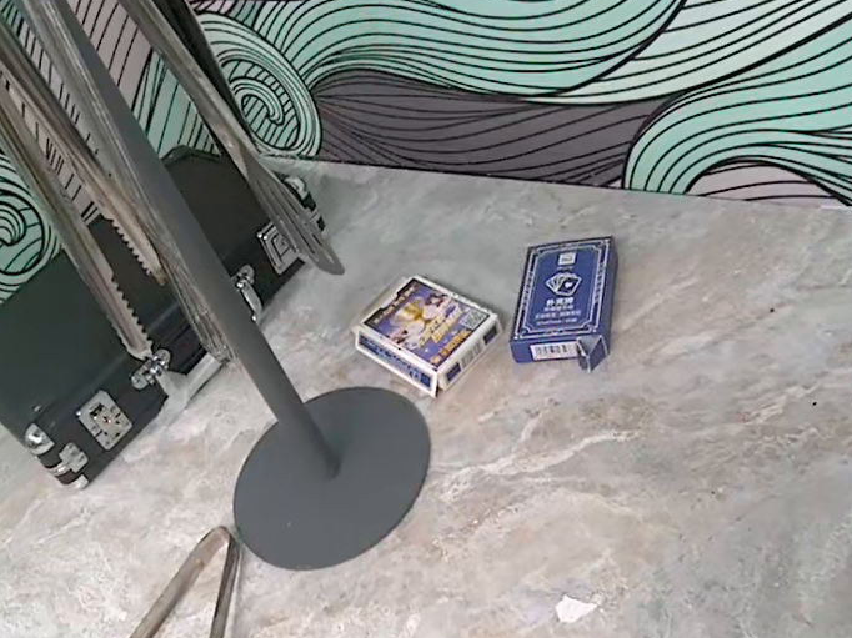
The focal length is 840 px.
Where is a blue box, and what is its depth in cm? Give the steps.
Pixel: (572, 269)
Edge pixels: (519, 296), (613, 304)
Apparent size = √((613 − 519)² + (304 − 296)²) = 94 px
Actual size ≈ 6.3 cm
Distance from the camera = focal length × actual size / apparent size = 840 × 6.3 / 94 = 56.3 cm
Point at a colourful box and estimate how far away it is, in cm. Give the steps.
Pixel: (422, 331)
Edge pixels: (397, 375), (452, 290)
Apparent size = √((452 − 397)² + (375 − 290)²) = 101 px
Actual size ≈ 7.4 cm
Distance from the camera = focal length × actual size / apparent size = 840 × 7.4 / 101 = 61.5 cm
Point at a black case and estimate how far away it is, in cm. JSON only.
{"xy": [39, 362], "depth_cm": 69.0}
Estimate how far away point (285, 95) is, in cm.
86.3
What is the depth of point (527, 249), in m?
0.613
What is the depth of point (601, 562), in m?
0.463
